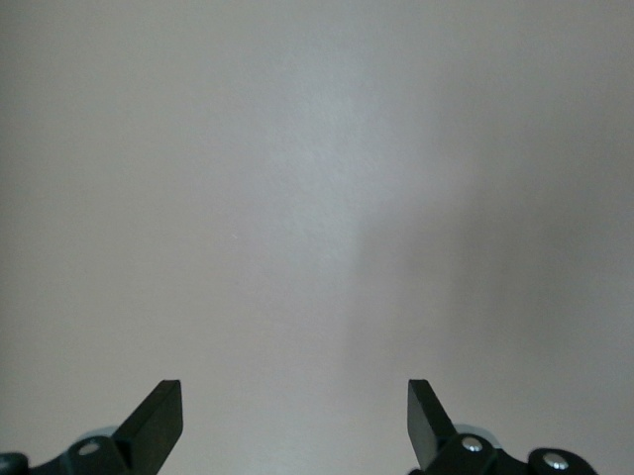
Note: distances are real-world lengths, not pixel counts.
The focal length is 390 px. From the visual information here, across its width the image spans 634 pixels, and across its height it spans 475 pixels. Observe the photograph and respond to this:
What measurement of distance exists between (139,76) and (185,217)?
14.2 cm

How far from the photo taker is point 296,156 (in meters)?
0.35

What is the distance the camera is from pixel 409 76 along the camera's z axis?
1.057ft

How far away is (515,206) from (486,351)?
0.13 metres

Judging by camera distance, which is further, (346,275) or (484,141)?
(346,275)

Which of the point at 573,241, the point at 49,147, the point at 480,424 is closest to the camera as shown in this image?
the point at 573,241

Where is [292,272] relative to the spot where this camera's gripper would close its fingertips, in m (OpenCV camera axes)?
(-0.016, -0.033, 0.202)

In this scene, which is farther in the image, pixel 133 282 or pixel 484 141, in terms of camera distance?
pixel 133 282

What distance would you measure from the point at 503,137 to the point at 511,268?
0.365ft

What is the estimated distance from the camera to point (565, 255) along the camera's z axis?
319 millimetres

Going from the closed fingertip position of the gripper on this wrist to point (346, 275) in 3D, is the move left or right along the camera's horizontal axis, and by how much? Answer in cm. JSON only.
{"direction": "right", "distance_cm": 3.5}

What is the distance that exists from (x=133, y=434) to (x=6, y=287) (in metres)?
0.44

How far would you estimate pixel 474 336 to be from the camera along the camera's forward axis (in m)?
0.34

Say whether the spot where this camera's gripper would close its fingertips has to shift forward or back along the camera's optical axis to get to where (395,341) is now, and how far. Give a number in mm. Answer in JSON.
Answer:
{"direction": "forward", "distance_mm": 193}

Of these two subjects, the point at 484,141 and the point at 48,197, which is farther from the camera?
the point at 48,197

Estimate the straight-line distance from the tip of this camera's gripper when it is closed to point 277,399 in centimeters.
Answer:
24.7

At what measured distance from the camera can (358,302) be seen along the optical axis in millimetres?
359

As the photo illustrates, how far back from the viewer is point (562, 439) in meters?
0.34

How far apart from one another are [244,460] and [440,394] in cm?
22.0

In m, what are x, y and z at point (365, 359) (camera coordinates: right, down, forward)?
(0.043, 0.112, 0.365)

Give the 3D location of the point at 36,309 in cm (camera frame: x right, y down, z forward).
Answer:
(-32.1, 7.6, 43.0)

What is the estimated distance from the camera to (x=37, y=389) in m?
0.45

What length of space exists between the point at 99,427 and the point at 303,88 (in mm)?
435

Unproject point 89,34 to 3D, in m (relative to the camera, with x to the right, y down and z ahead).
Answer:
(-0.224, -0.203, 0.371)

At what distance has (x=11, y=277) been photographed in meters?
0.43

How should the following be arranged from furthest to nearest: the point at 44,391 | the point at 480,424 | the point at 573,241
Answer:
the point at 44,391, the point at 480,424, the point at 573,241

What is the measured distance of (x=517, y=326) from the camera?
1.097ft
